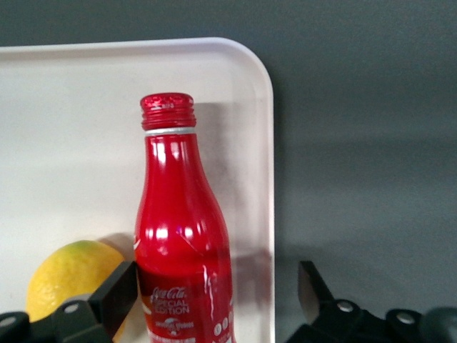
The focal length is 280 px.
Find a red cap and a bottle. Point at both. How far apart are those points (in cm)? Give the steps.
Red cap: at (166, 110), depth ≈ 13.3 cm
Bottle: at (181, 236), depth ≈ 13.0 cm
Offset in the image plane ≈ 6.1 cm
Depth offset = 13.3 - 13.0 = 0.3 cm
Total distance = √(offset in the image plane² + depth offset²) = √(6.1² + 0.3²) = 6.1 cm
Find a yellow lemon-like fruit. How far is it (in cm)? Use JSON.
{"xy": [78, 267], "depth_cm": 15.2}
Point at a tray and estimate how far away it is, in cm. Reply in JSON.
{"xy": [72, 149], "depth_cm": 18.4}
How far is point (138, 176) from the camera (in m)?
0.184
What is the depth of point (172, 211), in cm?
13.2
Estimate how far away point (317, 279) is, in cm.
11.7
